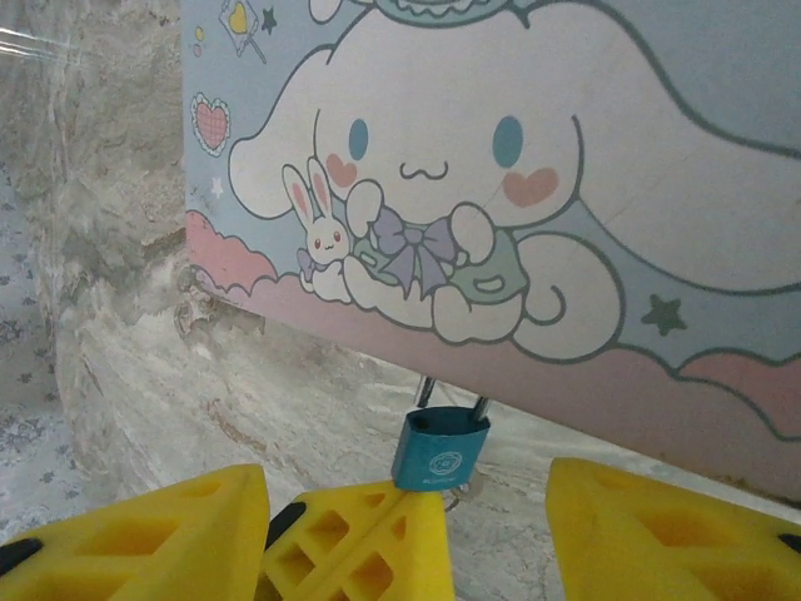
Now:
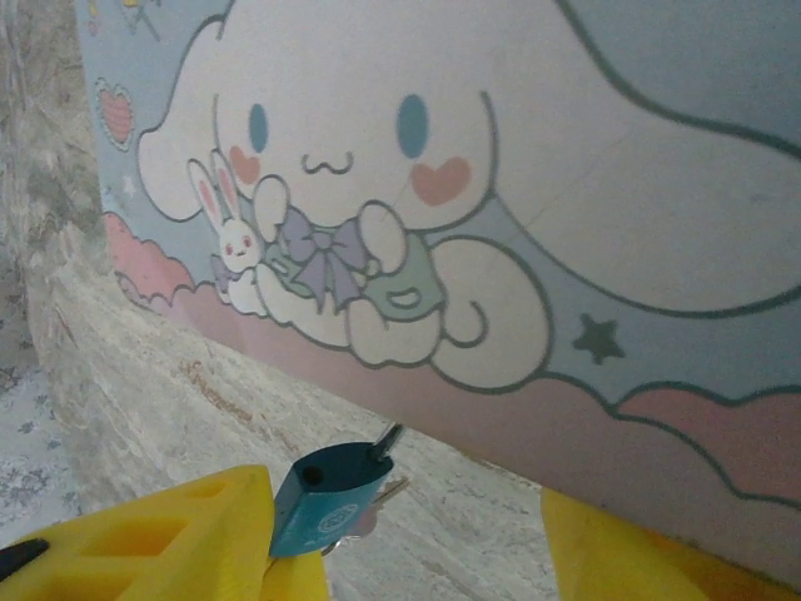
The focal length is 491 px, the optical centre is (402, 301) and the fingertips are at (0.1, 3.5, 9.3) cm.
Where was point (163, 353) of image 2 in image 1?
[184, 394]
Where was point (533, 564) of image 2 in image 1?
[516, 559]
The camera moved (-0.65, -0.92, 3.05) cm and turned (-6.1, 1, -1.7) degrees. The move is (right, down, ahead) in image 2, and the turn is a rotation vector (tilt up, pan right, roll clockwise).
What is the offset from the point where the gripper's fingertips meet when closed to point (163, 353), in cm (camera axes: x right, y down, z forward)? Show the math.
In image 1: (184, 394)
Lens distortion: small
With the camera's turn undone = (184, 394) rotated by (6.1, -1, 1.7) degrees = (175, 335)
Parallax in y = 335 − 353 = -18 px
Pixels from centre = 335 − 301 = 34 px
Depth = (focal length × move down − pixels from centre × move ahead) ÷ parallax = (491 × (-0.92) − 34 × 3.05) ÷ (-18) = (-451.72 − 103.7) ÷ (-18) = -555.42 ÷ (-18) = 30.9 cm
Right of the camera ≈ -15.2 cm
Down from the camera ≈ 3.3 cm
Offset = (right, down, depth) − fingertips = (-15.2, 3.3, 30.9) − (0.1, 3.5, 9.3) = (-15.3, -0.2, 21.6) cm
Between the fingers? no
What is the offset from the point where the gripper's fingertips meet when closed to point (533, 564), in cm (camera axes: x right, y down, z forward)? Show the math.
In image 1: (516, 559)
Lens distortion: small
With the camera's turn undone = (516, 559) rotated by (6.1, -1, 1.7) degrees = (495, 498)
Parallax in y = 498 − 564 = -66 px
Pixels from centre = 498 − 301 = 197 px
Depth = (focal length × move down − pixels from centre × move ahead) ÷ parallax = (491 × (-0.92) − 197 × 3.05) ÷ (-66) = (-451.72 − 600.85) ÷ (-66) = -1052.57 ÷ (-66) = 15.9 cm
Right of the camera = (x − centre x) × depth ÷ focal length = (533 − 402) × 15.9 ÷ 491 = 4.2 cm
Down from the camera = (y − centre y) × depth ÷ focal length = (564 − 301) × 15.9 ÷ 491 = 8.5 cm
Offset = (right, down, depth) − fingertips = (4.2, 8.5, 15.9) − (0.1, 3.5, 9.3) = (4.1, 5.0, 6.6) cm
Between the fingers? no
